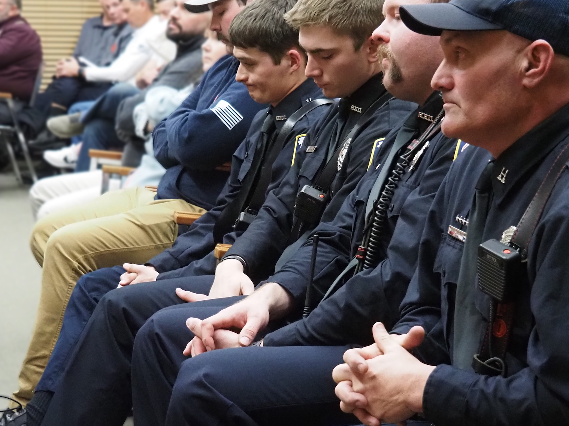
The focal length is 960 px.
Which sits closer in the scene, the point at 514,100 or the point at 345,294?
the point at 514,100

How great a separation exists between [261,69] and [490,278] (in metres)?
1.24

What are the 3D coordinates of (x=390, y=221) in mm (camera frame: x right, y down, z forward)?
(191, 16, 1761)

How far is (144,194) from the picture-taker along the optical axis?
9.80 ft

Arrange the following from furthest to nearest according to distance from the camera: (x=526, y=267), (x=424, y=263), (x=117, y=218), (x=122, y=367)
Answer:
(x=117, y=218) > (x=122, y=367) > (x=424, y=263) > (x=526, y=267)

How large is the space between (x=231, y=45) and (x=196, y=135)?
267mm

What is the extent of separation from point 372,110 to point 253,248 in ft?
1.33

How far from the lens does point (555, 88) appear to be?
1.35 meters

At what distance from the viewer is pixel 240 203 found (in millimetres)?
2423

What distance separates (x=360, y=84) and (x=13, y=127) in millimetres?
5263

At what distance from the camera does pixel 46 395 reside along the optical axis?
2.18 meters

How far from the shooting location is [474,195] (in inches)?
57.2

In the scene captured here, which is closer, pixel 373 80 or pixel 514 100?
pixel 514 100

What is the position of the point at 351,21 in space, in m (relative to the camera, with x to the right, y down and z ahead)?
(0.14, -0.40, 2.03)

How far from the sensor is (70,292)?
8.45ft

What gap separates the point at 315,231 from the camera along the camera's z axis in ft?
6.47

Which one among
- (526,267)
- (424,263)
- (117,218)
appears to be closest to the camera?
(526,267)

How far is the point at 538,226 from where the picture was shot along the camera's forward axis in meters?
1.25

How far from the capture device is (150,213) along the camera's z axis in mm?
2724

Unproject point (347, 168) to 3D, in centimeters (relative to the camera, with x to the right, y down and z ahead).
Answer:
(13, -9, 203)

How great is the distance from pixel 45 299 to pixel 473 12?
5.20 feet

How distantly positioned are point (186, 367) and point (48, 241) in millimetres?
1168
